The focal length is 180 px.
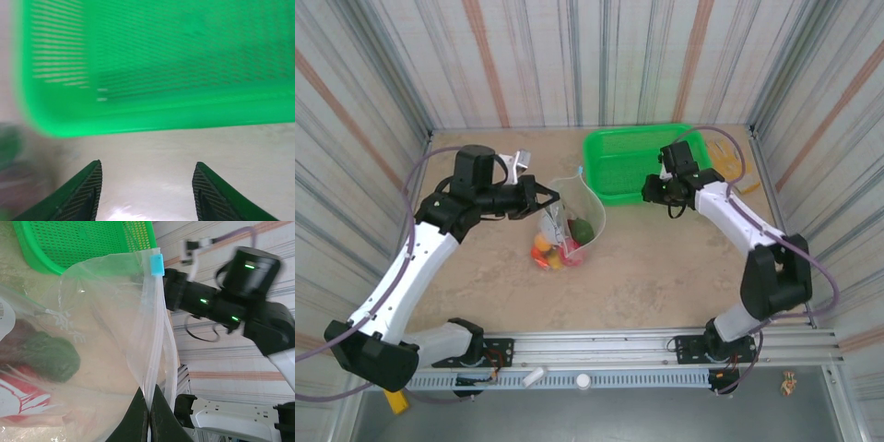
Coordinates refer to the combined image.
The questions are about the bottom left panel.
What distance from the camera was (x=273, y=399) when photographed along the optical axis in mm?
676

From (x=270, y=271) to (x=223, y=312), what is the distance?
8.4cm

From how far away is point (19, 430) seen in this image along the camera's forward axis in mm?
292

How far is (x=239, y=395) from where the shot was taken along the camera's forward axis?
2.425 ft

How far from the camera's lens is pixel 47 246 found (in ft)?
1.188

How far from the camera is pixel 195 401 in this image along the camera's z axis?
0.526 metres

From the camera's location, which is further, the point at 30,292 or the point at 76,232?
the point at 76,232

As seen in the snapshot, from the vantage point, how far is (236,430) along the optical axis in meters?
0.444

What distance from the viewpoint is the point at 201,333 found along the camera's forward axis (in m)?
0.779

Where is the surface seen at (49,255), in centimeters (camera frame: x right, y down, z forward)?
(-19.6, -15.4, 36.4)

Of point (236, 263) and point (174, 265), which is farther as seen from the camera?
point (174, 265)

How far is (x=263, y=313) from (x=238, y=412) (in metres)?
0.303

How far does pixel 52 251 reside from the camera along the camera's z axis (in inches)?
14.54

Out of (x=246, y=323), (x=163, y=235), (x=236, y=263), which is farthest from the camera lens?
(x=163, y=235)

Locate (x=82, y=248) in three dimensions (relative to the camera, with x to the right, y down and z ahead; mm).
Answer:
(-154, -198, 430)

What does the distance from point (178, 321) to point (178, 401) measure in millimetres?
390

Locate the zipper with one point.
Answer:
[156, 331]

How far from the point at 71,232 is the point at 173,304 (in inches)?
12.12
